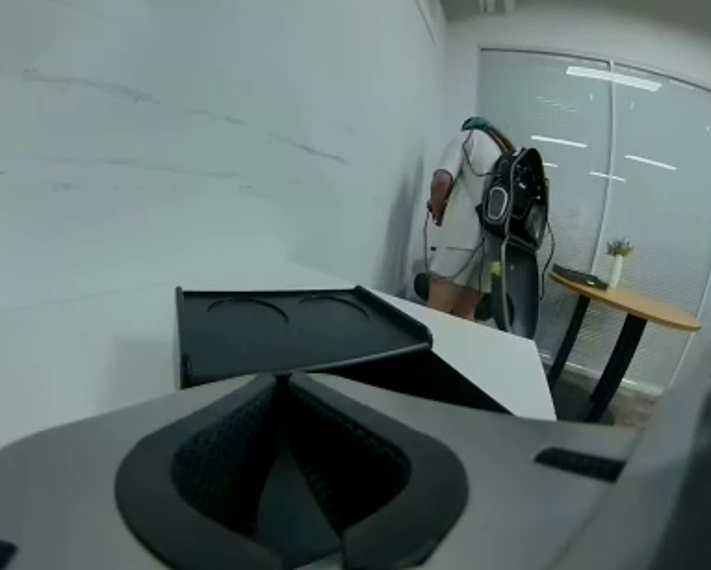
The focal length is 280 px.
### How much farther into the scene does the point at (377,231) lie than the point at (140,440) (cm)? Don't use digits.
one hundred twenty-eight centimetres

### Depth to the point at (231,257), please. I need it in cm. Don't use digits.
fifty-three centimetres

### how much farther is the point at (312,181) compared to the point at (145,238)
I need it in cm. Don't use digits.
thirty-eight centimetres

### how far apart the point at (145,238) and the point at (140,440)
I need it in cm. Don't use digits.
forty-one centimetres

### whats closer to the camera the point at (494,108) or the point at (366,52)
the point at (366,52)

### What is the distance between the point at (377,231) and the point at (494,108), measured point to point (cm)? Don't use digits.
one hundred seventy-four centimetres

